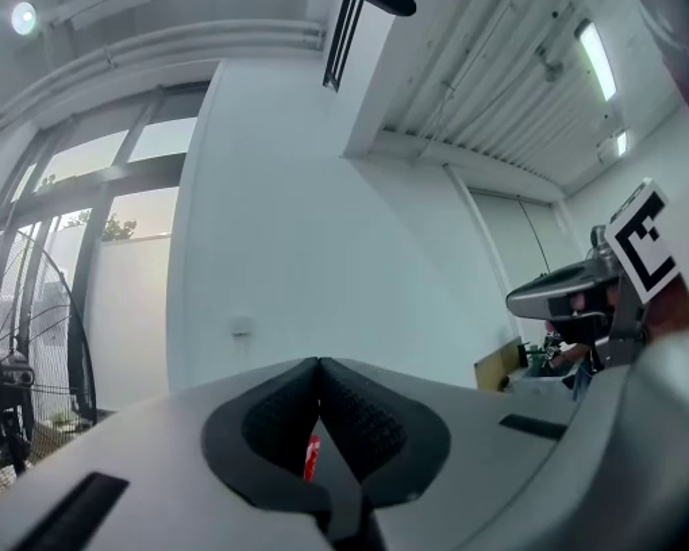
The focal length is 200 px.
[request] Estimate the camera's range to the surface at (137,305). Reply in plain English.
[reply] The camera is 43.1 inches from the surface at (137,305).
[request] Estimate the camera's range to the surface at (191,351). Reply in plain English.
[reply] The camera is 34.9 inches from the surface at (191,351).
[request] Estimate the camera's range to the surface at (442,139). Reply in plain English.
[reply] The camera is 76.7 inches from the surface at (442,139).
[request] Estimate the camera's range to the surface at (160,180). Reply in plain English.
[reply] The camera is 52.9 inches from the surface at (160,180).
